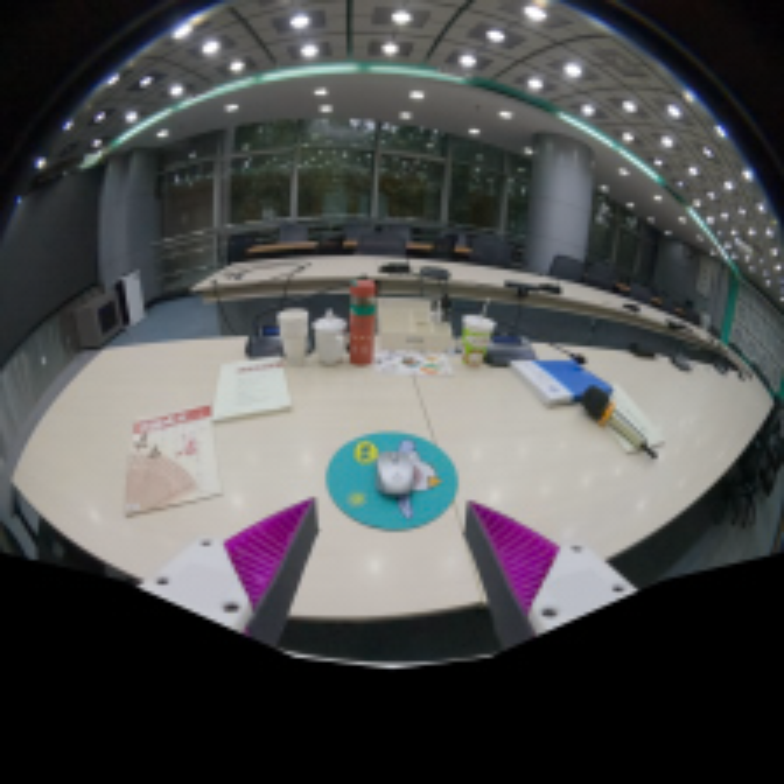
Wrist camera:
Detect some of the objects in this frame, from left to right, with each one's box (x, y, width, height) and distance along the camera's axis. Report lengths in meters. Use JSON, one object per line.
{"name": "white booklet", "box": [126, 406, 94, 112], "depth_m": 0.460}
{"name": "white booklet", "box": [214, 357, 76, 63], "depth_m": 0.681}
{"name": "white lidded mug", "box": [276, 308, 32, 56], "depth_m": 0.733}
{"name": "white paper cup", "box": [276, 308, 32, 32], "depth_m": 0.729}
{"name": "white paper cup", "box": [280, 336, 28, 32], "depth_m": 0.776}
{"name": "white lidded mug", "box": [315, 308, 31, 56], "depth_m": 0.754}
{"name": "round teal mouse pad", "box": [326, 430, 132, 102], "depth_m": 0.497}
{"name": "red bottle", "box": [350, 280, 28, 84], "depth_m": 0.729}
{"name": "sticker sheet", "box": [374, 350, 78, 24], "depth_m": 0.855}
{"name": "white computer mouse", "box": [378, 452, 38, 45], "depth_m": 0.452}
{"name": "beige box", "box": [378, 298, 77, 56], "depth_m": 0.939}
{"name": "white paper cup", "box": [462, 315, 35, 53], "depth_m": 0.796}
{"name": "blue book", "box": [511, 360, 101, 46], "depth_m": 0.770}

